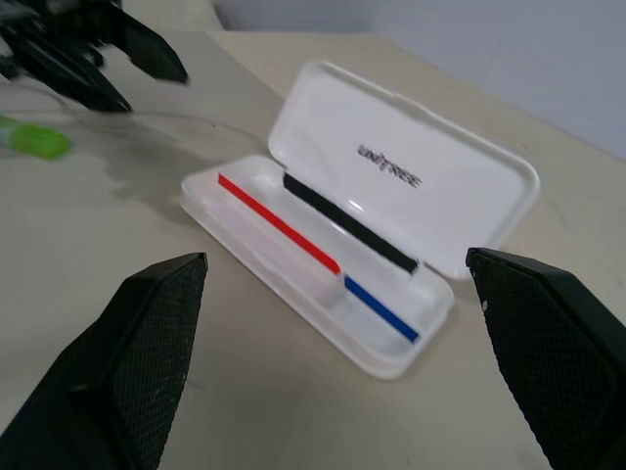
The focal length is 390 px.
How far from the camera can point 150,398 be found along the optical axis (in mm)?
67

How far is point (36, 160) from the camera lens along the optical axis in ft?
1.03

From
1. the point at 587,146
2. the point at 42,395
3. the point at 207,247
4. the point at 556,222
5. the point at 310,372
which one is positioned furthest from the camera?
the point at 587,146

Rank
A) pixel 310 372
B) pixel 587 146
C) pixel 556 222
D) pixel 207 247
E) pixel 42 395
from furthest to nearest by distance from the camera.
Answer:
pixel 587 146 → pixel 556 222 → pixel 207 247 → pixel 310 372 → pixel 42 395

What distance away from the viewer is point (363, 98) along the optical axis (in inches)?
11.78

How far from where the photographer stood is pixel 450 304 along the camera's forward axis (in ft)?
0.87

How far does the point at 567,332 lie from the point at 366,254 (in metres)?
0.23

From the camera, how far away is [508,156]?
9.72 inches

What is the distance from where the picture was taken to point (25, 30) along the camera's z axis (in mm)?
213

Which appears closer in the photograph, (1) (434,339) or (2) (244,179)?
(1) (434,339)

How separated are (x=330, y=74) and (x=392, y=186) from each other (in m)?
0.10

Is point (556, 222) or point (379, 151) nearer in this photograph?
point (379, 151)

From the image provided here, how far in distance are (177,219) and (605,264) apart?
40.5 cm

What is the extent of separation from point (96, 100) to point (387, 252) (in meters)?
0.22

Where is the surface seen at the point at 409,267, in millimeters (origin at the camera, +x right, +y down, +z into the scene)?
(74, 25, 281)

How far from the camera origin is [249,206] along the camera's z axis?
0.977 feet

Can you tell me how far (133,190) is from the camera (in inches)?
11.89

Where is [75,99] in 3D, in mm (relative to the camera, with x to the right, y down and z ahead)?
(-139, -80, 227)

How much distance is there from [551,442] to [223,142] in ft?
1.21

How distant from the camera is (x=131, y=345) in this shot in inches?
2.41

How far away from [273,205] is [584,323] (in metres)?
0.26

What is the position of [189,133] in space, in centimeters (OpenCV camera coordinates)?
(-11.9, -10.1, 38.6)

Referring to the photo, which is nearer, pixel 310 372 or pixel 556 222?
pixel 310 372
